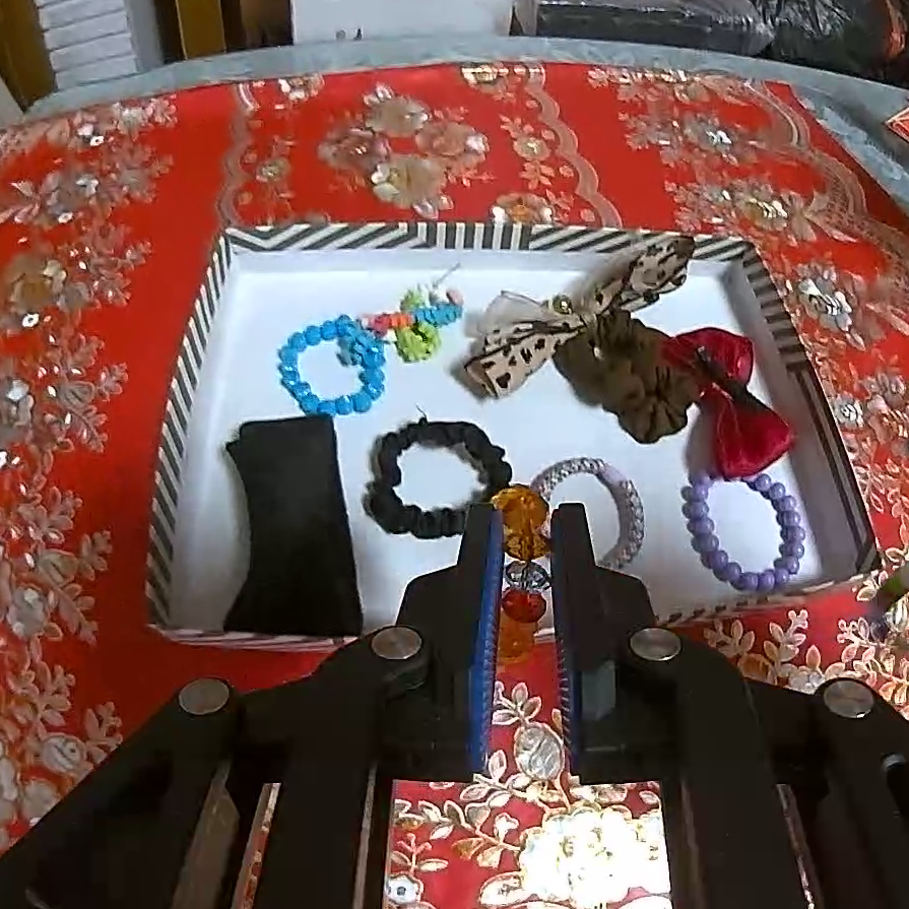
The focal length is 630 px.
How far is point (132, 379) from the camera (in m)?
0.301
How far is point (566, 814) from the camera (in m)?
0.210
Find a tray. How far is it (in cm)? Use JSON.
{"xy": [272, 282], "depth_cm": 35.1}
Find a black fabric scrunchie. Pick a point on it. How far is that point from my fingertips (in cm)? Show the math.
Where the fingertips would meet: pixel (529, 526), depth ≈ 13.1 cm
Black fabric scrunchie: pixel (385, 507), depth ≈ 27.3 cm
Forward = object depth - fingertip depth = 27.3 - 13.1 = 14.2 cm
Right of the fingertips ≈ -6.5 cm
Down from the fingertips ≈ 3.1 cm
Distance = √(forward² + right² + down²) = √(14.2² + (-6.5)² + 3.1²) = 15.9 cm
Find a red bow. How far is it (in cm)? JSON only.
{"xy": [752, 434], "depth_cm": 30.9}
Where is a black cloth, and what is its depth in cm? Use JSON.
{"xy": [301, 585], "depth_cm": 22.4}
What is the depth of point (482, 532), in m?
0.110
